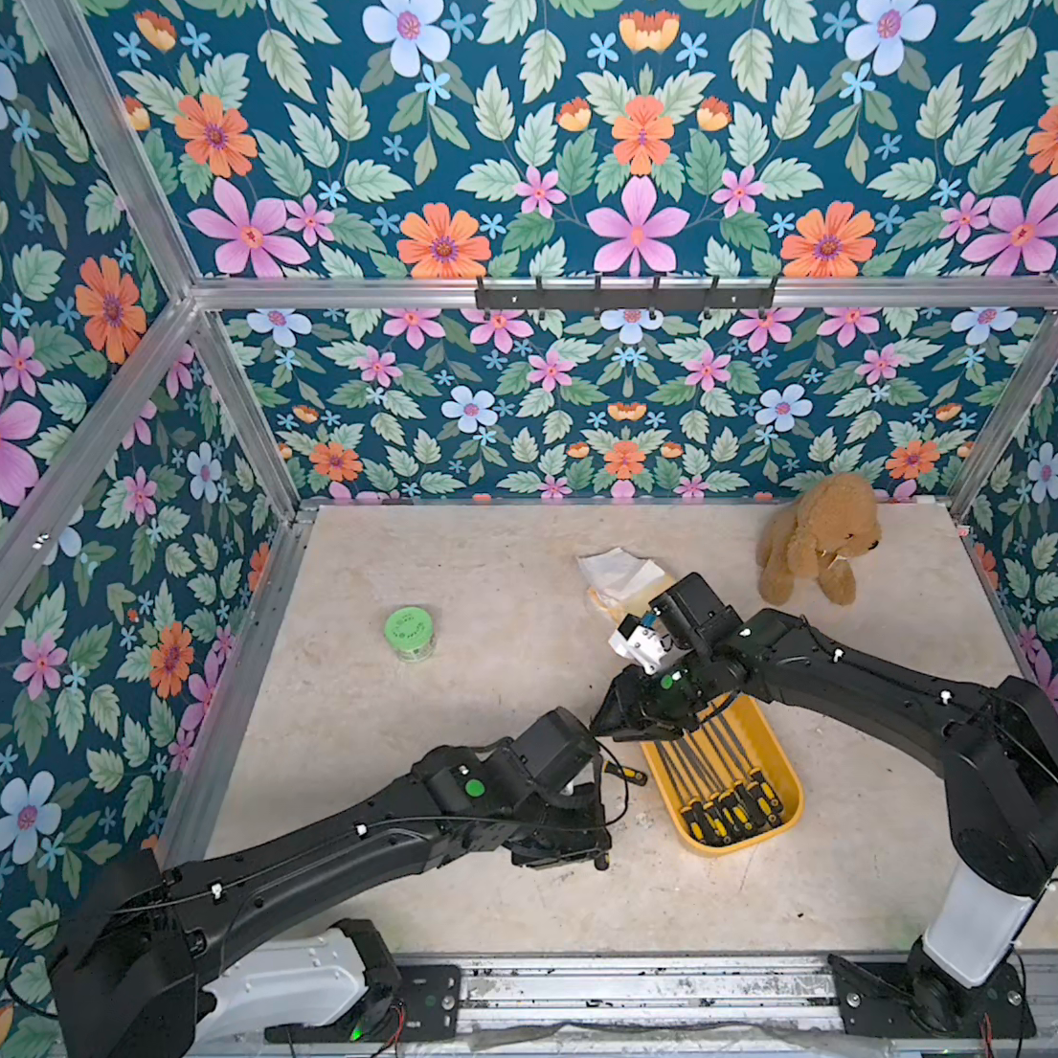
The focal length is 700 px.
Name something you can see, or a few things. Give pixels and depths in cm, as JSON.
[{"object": "file tool three", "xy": [731, 790], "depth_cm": 89.4}, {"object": "file tool one", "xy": [765, 794], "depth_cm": 88.7}, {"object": "yellow plastic storage box", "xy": [777, 774], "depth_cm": 88.5}, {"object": "file tool five", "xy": [717, 805], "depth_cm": 87.7}, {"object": "file tool seven", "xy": [693, 807], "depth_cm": 87.7}, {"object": "file tool eight", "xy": [638, 778], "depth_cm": 90.1}]
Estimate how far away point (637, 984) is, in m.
0.771
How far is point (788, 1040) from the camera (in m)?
0.725
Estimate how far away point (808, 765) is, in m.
0.932
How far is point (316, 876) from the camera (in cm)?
47.0
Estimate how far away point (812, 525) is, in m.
0.968
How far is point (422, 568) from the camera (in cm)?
114.7
